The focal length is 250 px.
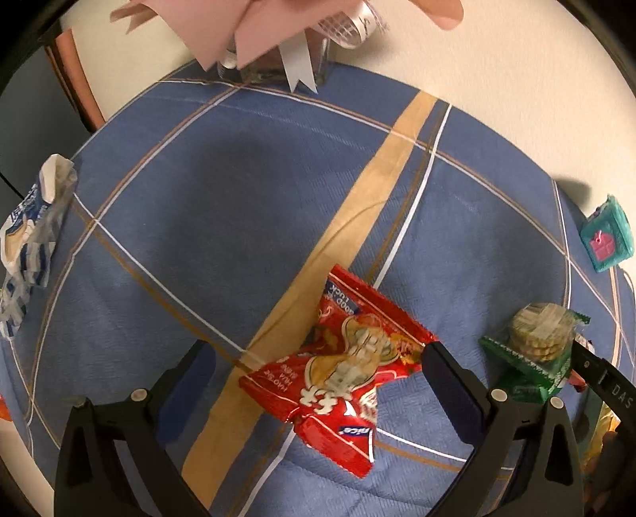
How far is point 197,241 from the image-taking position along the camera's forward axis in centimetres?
14.9

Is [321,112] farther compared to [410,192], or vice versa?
[321,112]

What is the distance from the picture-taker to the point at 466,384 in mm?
68

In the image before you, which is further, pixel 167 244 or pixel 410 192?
pixel 410 192

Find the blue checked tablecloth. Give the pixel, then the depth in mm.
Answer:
(199, 223), 154 mm

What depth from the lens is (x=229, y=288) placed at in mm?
139

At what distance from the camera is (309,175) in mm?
171

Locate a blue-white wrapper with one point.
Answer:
(32, 239)

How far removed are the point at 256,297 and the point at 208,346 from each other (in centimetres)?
4.8

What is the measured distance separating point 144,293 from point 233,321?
7.0 cm

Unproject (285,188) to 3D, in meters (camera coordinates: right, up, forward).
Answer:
(-0.022, 0.060, 0.166)

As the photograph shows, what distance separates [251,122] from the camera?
0.194 meters

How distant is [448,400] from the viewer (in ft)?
0.249

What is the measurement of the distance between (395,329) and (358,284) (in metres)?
0.030

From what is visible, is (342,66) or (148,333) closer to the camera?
(148,333)

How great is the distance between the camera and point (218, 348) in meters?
0.126

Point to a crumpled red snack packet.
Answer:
[338, 370]

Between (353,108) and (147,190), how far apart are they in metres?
0.212

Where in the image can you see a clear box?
[264,69]

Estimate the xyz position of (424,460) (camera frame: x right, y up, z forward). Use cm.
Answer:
(6.6, -11.6, 10.7)

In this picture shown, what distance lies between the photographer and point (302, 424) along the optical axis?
0.288 feet
